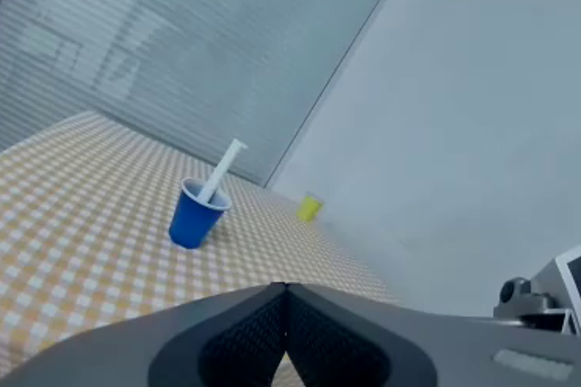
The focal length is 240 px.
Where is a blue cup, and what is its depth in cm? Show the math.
Pixel: (194, 218)
Endpoints: (175, 207), (214, 224)
Apparent size = √((214 − 175)² + (224 − 207)²) = 43 px
Physical size ≈ 5.3 cm
Distance = focal length × physical size / apparent size = 240 × 5.3 / 43 = 29.6 cm
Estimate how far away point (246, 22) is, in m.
0.640
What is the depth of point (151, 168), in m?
0.447
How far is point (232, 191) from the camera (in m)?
0.602
